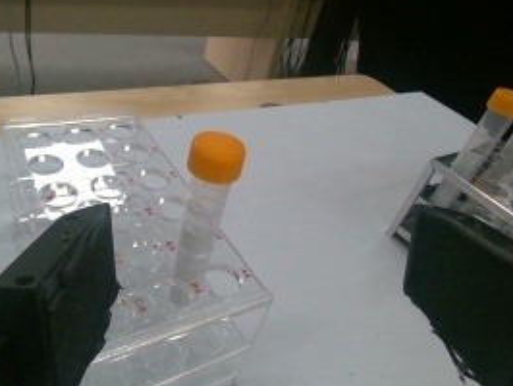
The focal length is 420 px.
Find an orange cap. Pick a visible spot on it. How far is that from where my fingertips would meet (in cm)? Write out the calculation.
Where the fingertips would meet: pixel (253, 251), depth: about 11.4 cm
Orange cap: pixel (216, 151), depth: about 15.4 cm
Forward = object depth - fingertip depth = 15.4 - 11.4 = 4.0 cm
Right of the fingertips: about -1.0 cm
Down from the fingertips: about -3.4 cm
Straight-line distance = sqrt(forward^2 + right^2 + down^2) = sqrt(4.0^2 + (-1.0)^2 + (-3.4)^2) = 5.3 cm
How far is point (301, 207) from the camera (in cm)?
34.5
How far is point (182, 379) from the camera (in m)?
0.21
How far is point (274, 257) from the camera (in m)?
0.29
